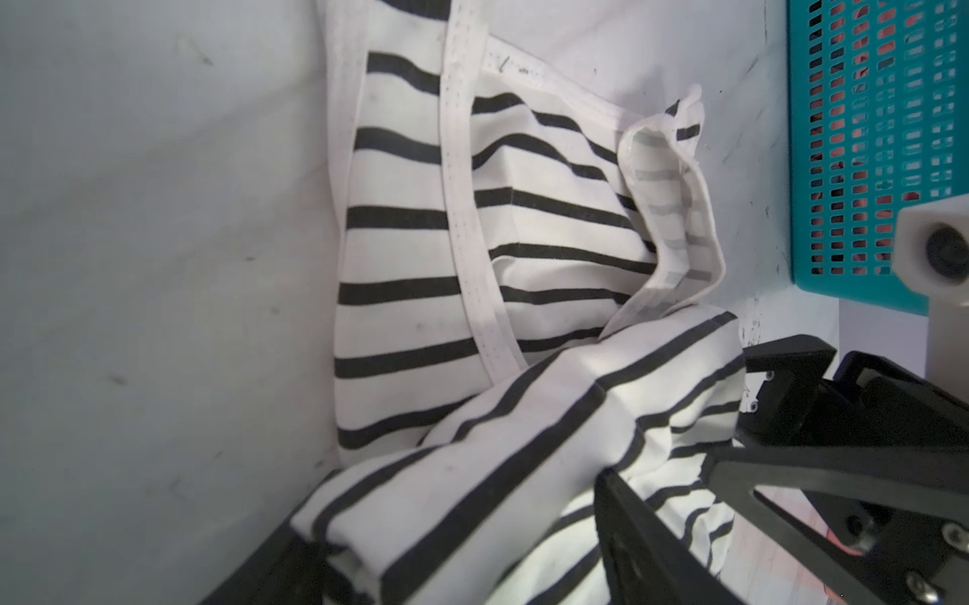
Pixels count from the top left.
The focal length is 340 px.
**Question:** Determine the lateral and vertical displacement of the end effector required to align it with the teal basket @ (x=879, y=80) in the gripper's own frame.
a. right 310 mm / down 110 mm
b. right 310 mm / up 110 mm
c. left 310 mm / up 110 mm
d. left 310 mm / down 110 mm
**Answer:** b

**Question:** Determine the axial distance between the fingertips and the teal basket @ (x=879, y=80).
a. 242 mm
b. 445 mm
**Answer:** a

